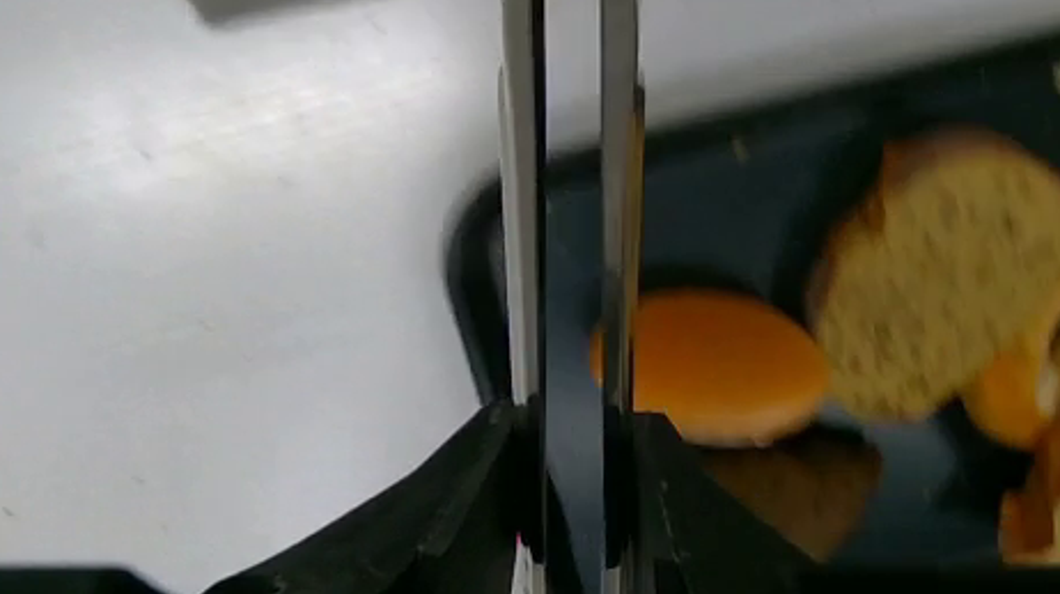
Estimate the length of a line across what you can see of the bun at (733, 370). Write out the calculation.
Actual span ≈ 5.7 cm
Opposite edges: (733, 292), (733, 446)
Span in pixels = 446 - 292 = 154 px
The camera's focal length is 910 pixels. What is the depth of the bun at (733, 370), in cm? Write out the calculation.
Depth = focal length × actual span / span in pixels = 910 × 5.7 / 154 = 33.7 cm
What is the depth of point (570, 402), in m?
0.357
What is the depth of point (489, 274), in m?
0.336
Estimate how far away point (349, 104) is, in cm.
31.7
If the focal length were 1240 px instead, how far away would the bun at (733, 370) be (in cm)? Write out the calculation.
Depth = focal length × actual span / span in pixels = 1240 × 5.7 / 154 = 45.9 cm
